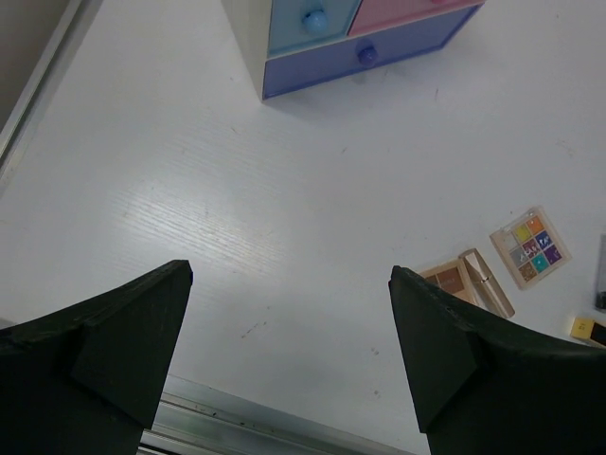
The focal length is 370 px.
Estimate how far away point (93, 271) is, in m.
0.34
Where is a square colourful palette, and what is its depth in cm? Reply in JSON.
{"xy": [528, 245], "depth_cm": 41.6}
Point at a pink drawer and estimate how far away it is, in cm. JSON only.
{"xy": [377, 14], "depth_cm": 30.8}
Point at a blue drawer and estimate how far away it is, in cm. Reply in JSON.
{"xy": [295, 71], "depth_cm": 35.1}
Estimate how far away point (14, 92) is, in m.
0.36
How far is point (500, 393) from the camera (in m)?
0.07
